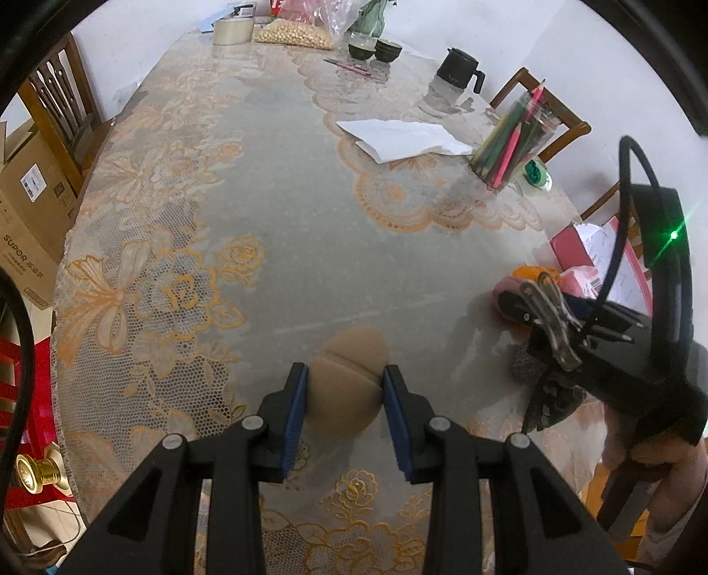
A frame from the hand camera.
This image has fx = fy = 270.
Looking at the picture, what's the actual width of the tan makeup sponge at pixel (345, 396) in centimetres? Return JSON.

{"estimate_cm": 3.1}

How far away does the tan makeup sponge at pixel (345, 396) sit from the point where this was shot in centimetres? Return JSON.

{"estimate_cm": 11.0}

